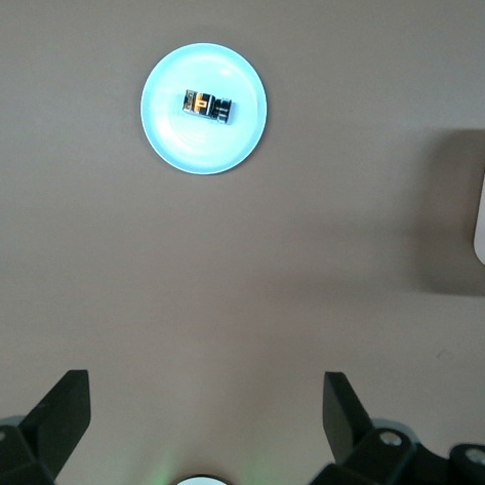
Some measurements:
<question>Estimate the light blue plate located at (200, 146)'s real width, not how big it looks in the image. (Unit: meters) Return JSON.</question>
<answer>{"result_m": 0.184}</answer>
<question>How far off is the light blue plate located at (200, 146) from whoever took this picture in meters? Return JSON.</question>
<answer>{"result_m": 0.602}</answer>
